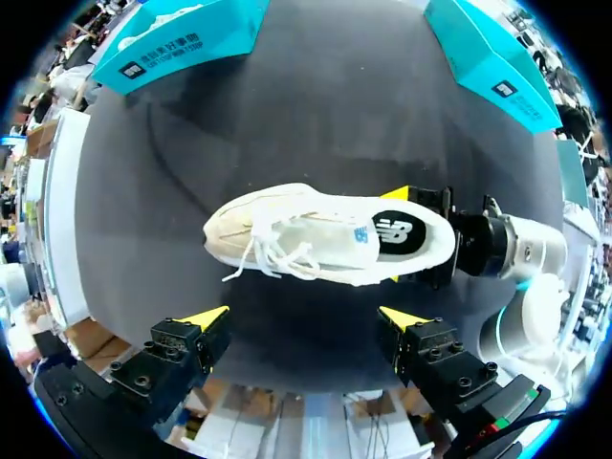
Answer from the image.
Q: Quick one: depth of the shoe? Report lengths in mm. No need to be exact. Reply in plain English.
A: Roughly 195 mm from the viewpoint.
Q: how wide the shoe is? Report lengths in mm. No need to be exact. Reply in plain English.
A: Looks like 77 mm.
Q: Camera distance of the tongue? Report lengths in mm. No need to be exact. Reply in plain English.
A: It's roughly 195 mm from the lens.
